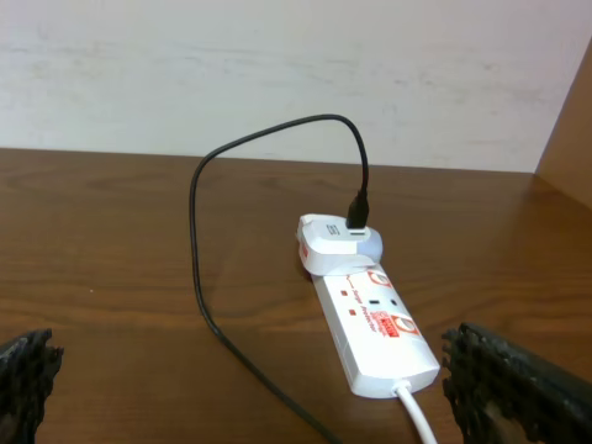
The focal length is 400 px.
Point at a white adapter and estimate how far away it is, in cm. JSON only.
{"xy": [387, 358], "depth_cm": 27.2}
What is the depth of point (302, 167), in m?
0.61
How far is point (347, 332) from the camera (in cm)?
28.8
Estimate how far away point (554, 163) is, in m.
0.63
